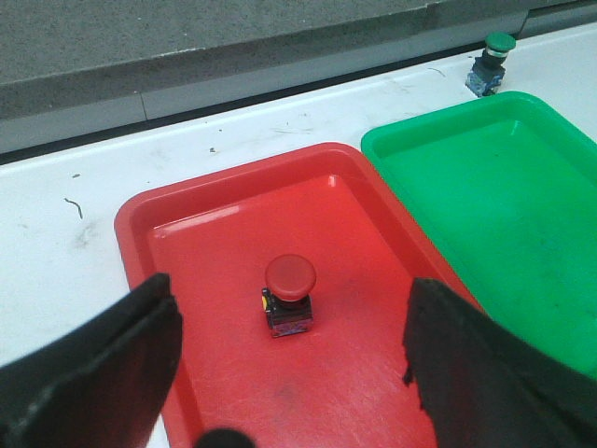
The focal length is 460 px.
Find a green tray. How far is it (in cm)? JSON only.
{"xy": [494, 173], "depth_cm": 53.1}
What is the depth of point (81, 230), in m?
0.45
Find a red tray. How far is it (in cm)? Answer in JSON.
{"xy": [324, 386], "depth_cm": 36.3}
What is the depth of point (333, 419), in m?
0.35
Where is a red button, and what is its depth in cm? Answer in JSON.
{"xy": [291, 277], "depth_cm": 33.8}
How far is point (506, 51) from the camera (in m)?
0.58
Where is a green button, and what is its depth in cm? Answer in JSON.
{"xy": [498, 41], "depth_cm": 58.3}
